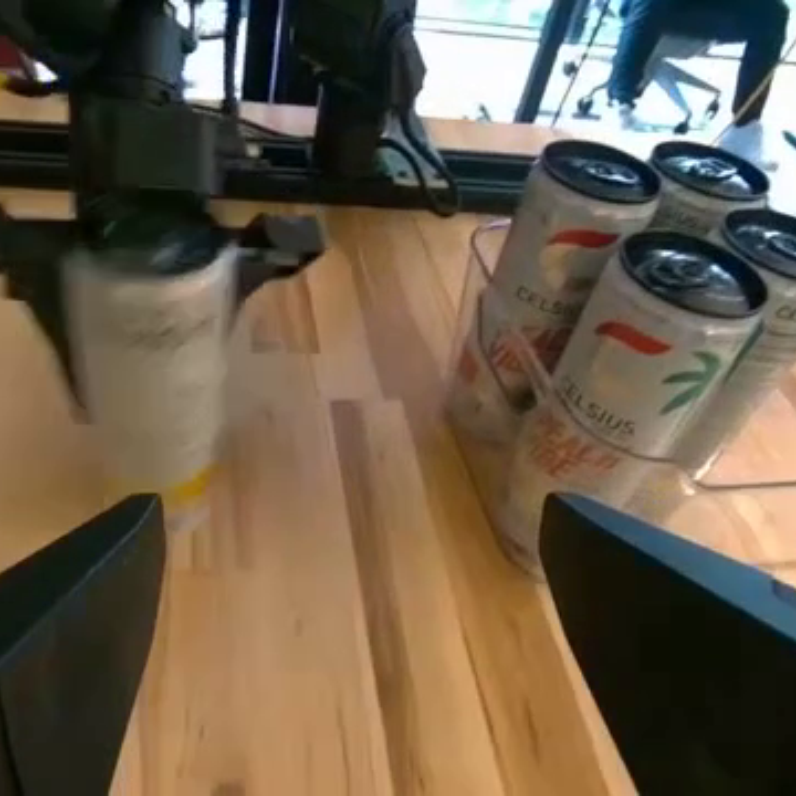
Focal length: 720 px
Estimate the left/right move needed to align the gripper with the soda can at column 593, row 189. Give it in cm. For the soda can at column 593, row 189: 11.7 cm right.
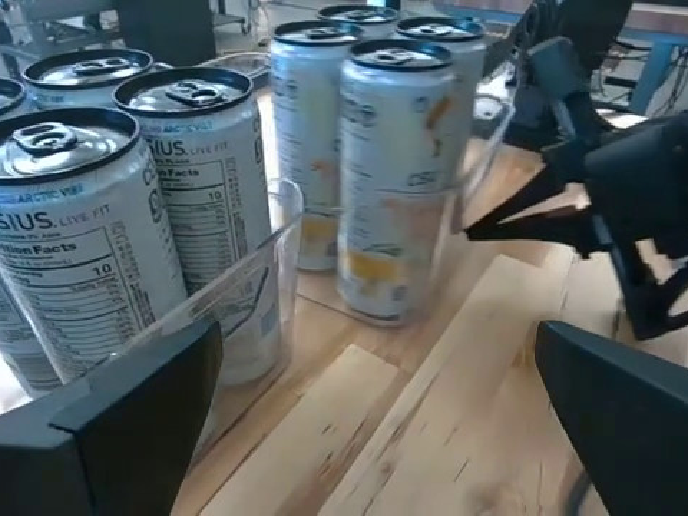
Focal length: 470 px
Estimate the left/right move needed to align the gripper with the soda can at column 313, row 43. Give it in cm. For the soda can at column 313, row 43: 2.6 cm left.
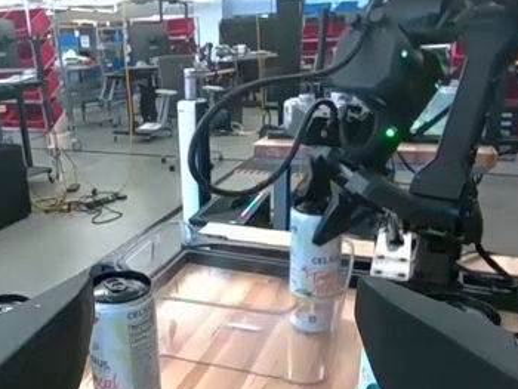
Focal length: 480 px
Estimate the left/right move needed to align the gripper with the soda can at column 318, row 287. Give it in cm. For the soda can at column 318, row 287: 12.6 cm right.
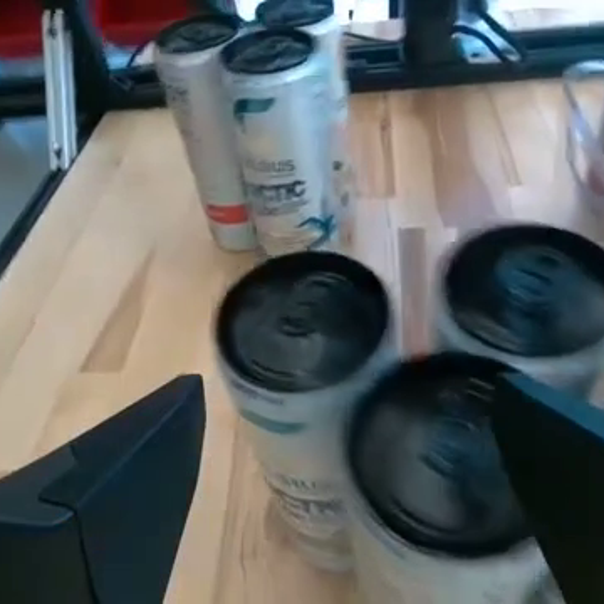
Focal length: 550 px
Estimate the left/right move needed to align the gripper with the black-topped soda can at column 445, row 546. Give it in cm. For the black-topped soda can at column 445, row 546: 1.9 cm right.
